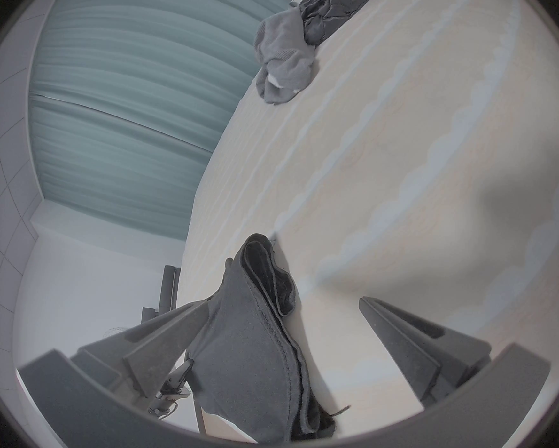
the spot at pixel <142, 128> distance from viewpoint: 1.098 m
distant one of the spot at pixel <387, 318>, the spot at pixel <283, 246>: the spot at pixel <283, 246>
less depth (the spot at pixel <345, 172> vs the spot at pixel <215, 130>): the spot at pixel <345, 172>
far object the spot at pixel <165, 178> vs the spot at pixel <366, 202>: the spot at pixel <165, 178>
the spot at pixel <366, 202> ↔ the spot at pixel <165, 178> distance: 2.016 m
